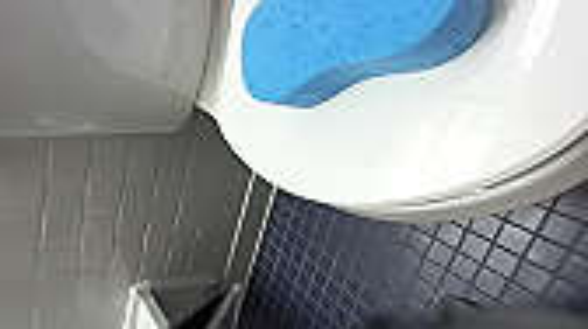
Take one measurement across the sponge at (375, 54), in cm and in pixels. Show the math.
Real size ≈ 20.8 cm
Edges: (243, 54), (456, 54)
Size in pixels = 456 - 243 = 213 px
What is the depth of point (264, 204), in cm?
110.6
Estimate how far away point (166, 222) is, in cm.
89.1
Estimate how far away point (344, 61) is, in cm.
26.5
